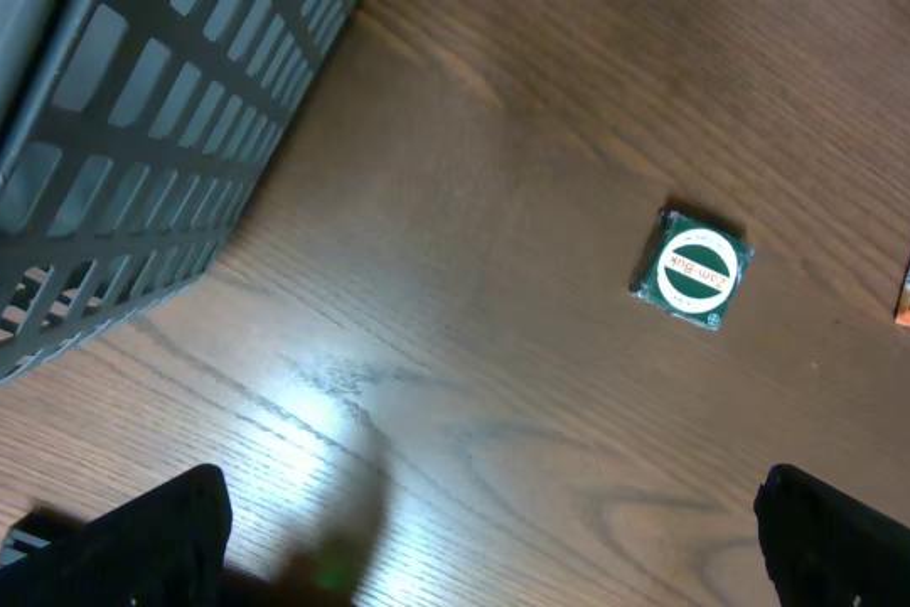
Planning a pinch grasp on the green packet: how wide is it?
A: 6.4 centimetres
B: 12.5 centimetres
A
